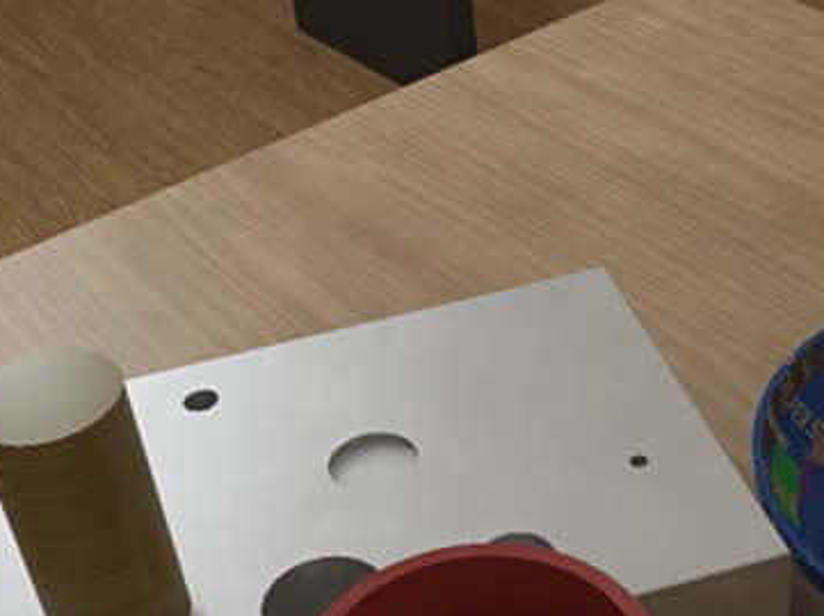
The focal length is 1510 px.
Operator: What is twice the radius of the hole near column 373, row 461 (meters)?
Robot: 0.025 metres.
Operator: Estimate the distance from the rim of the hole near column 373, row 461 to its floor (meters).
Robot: 0.003 metres.
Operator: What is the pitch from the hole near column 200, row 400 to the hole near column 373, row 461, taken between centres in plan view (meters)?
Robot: 0.061 metres.
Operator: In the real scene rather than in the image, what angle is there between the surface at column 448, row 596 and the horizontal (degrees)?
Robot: 90 degrees.
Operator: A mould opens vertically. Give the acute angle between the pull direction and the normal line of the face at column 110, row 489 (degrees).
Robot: 90 degrees.
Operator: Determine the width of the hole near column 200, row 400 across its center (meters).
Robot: 0.010 metres.
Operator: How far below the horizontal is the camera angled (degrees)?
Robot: 35 degrees.
